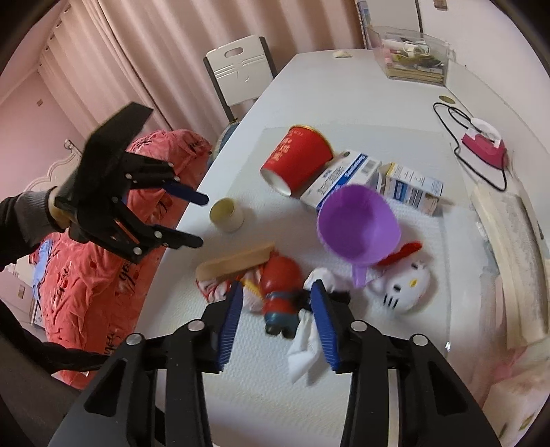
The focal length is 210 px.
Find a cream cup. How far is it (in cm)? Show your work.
Location: (227, 215)
Edges: (215, 227), (239, 203)
Apparent span = √((239 − 215)² + (227 − 203)²) = 34 px
Actual span ≈ 4.3 cm
Depth = focal length × actual span / apparent span = 210 × 4.3 / 34 = 26.6 cm
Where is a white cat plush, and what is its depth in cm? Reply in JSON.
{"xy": [406, 285], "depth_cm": 15.1}
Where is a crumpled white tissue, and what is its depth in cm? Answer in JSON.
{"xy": [306, 347], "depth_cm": 15.2}
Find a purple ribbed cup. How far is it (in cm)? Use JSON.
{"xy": [358, 227], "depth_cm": 19.4}
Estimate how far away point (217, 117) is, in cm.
145.1
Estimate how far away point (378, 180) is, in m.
0.223
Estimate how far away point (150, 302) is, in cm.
25.7
